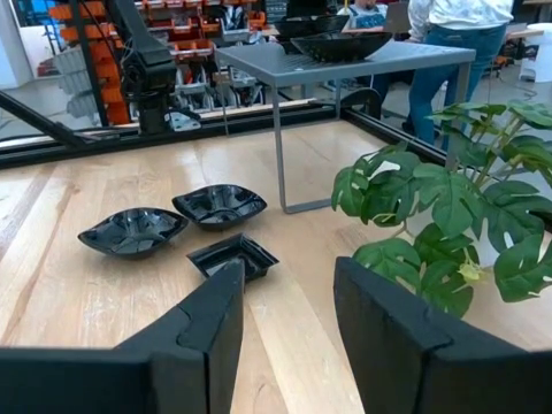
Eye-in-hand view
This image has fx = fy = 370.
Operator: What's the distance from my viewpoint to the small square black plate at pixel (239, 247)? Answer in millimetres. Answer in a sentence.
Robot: The camera sees the small square black plate at pixel (239, 247) at a depth of 358 mm.
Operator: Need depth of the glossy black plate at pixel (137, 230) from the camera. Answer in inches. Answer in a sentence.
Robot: In camera coordinates, the glossy black plate at pixel (137, 230) has a depth of 15.0 in.
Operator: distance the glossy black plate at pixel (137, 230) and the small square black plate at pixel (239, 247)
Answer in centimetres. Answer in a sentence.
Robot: The distance from the glossy black plate at pixel (137, 230) to the small square black plate at pixel (239, 247) is 10.9 cm.
